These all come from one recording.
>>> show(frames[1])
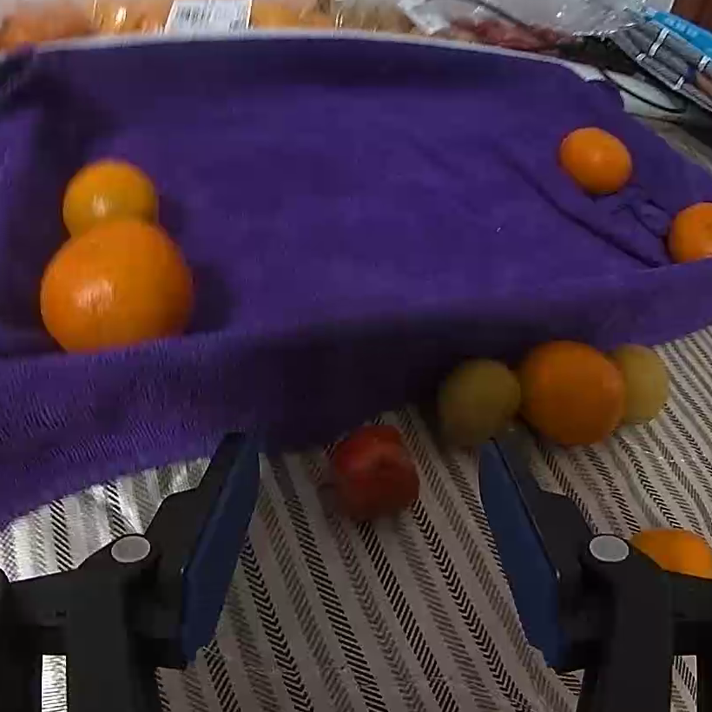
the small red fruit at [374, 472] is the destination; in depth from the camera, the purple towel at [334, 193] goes closer
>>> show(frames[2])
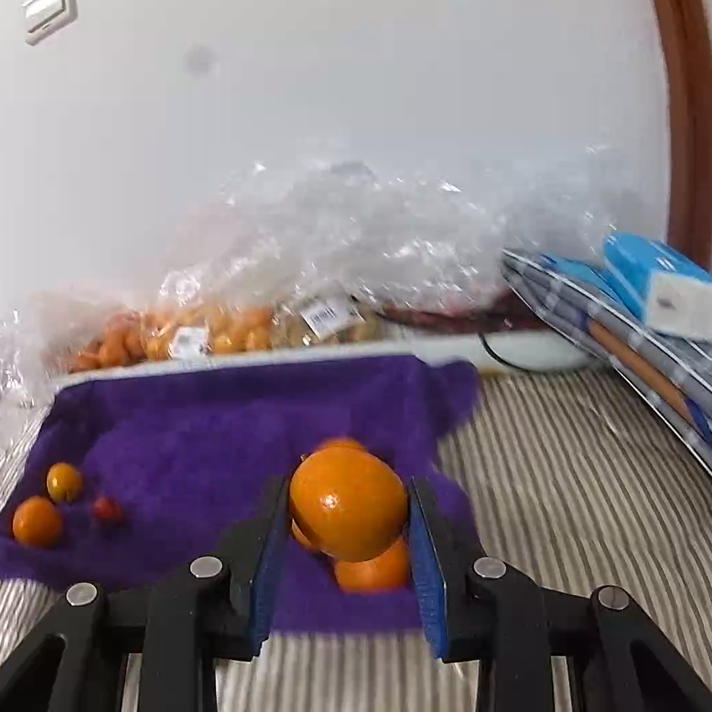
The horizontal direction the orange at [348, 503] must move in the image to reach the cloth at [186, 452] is left.
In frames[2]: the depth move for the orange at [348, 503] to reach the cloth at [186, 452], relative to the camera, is farther
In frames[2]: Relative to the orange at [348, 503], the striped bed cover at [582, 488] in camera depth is farther.
